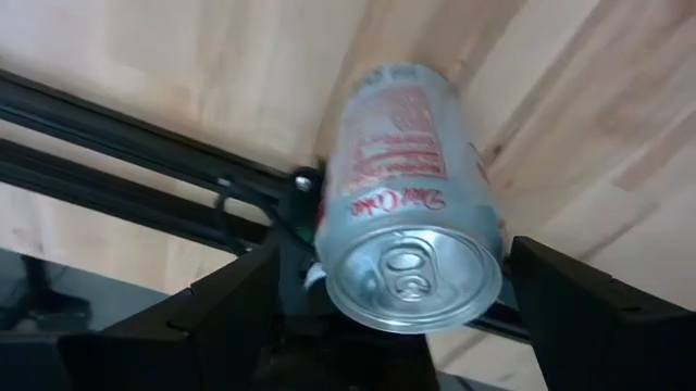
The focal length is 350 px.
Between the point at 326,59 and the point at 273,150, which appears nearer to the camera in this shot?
the point at 326,59

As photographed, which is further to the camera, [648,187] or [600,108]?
[648,187]

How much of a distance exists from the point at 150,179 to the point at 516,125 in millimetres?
242

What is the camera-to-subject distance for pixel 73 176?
0.235m

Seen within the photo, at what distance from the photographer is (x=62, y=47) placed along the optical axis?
0.639 feet

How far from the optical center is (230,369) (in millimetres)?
73

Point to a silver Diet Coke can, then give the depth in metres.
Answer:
(408,206), 0.100 metres

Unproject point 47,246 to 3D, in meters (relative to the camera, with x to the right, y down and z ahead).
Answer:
(-0.255, 0.040, 0.293)

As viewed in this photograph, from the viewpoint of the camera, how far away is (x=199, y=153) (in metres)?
0.225

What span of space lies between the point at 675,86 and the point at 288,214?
0.228 m

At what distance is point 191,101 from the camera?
0.211 m

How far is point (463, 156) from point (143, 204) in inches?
8.81

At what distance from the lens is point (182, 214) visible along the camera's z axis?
0.818ft

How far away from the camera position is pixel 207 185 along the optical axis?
230 millimetres

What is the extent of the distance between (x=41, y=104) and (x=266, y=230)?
15.6 cm

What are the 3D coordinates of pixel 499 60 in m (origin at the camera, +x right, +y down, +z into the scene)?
(0.079, -0.073, 0.184)

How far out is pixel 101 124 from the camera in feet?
0.706

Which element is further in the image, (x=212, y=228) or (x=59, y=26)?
(x=212, y=228)
